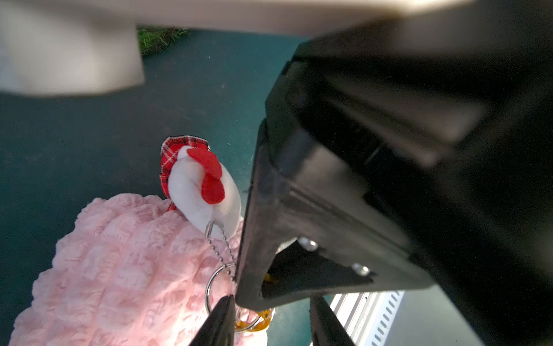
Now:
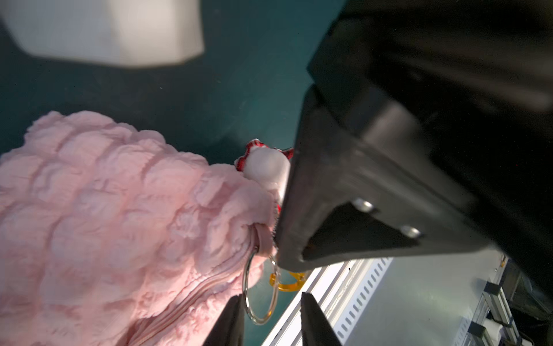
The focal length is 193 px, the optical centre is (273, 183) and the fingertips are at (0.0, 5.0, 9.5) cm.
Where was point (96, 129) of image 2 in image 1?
[129, 209]
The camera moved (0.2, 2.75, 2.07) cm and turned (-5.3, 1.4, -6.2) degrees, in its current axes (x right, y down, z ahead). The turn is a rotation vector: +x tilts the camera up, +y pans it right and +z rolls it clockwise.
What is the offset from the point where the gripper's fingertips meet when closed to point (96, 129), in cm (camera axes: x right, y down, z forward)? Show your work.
Same point in image 1: (129, 209)
Lens distortion: small, but non-square pixels can throw off triangulation
Depth by eye ≈ 12.1 cm
Right of the camera ≈ -11.1 cm
Down from the camera ≈ -3.2 cm
Offset = (right, down, depth) − fingertips = (-11.1, -3.2, 12.1) − (0.0, 5.0, 9.5) = (-11.1, -8.2, 2.6) cm
Would the fingertips close on that exact spot? no
